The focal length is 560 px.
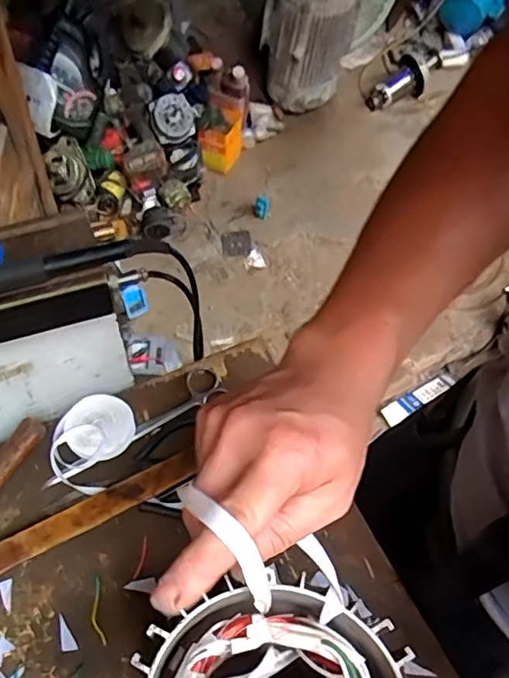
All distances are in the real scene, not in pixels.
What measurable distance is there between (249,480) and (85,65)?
1.35m

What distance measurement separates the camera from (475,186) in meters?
0.35

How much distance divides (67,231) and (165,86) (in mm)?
1129

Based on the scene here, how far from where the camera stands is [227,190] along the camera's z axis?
1.61 meters

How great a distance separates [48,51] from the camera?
4.266 ft

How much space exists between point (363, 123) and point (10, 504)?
4.943ft

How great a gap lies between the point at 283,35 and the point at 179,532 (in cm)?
138.1

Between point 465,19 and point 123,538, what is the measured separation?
165.6 cm

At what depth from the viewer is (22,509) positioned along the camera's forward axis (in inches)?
18.00

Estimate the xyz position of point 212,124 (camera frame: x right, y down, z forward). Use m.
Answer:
(-0.118, -0.506, 1.537)

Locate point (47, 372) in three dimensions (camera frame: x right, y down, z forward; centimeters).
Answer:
(-19.2, 3.3, 50.6)

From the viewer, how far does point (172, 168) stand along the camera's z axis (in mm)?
1547

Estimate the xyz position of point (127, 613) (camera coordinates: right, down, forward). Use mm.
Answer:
(-104, 225, 416)

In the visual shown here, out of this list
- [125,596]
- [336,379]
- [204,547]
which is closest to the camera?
[204,547]

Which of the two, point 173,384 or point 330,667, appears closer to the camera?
point 330,667

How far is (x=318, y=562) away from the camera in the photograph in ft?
0.95

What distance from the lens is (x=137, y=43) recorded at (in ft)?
4.84

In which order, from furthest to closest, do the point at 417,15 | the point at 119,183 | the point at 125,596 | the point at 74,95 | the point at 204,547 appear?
the point at 417,15, the point at 119,183, the point at 74,95, the point at 125,596, the point at 204,547

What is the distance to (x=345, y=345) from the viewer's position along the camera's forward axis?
30.6 cm

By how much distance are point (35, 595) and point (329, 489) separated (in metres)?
0.30

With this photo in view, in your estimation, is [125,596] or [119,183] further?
[119,183]

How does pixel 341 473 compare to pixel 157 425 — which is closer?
pixel 341 473

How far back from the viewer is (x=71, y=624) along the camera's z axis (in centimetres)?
40.7
